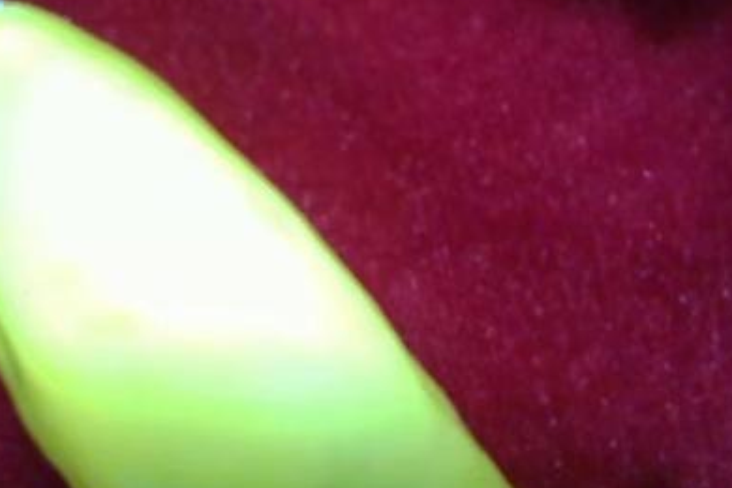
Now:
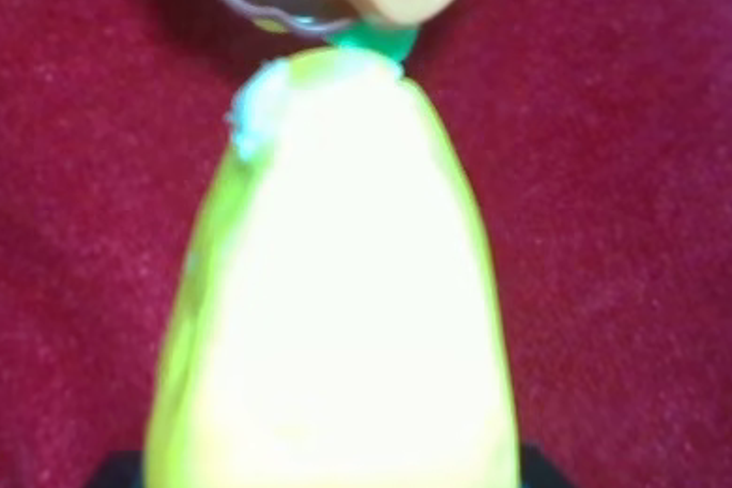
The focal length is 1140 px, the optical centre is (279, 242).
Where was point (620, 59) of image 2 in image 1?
out of view
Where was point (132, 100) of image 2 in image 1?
out of view
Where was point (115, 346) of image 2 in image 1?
hidden
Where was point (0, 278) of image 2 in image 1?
hidden
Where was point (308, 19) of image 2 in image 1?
out of view
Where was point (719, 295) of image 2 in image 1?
out of view
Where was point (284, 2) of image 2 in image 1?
out of view
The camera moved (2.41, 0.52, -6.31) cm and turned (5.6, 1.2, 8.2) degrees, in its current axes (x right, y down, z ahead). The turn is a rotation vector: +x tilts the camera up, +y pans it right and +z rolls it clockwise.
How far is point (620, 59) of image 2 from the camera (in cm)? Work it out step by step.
In image 1: out of view, so can't triangulate
Depth by eye ≈ 21.1 cm
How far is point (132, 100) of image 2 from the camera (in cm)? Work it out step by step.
In image 1: out of view, so can't triangulate
Depth by eye ≈ 18.6 cm
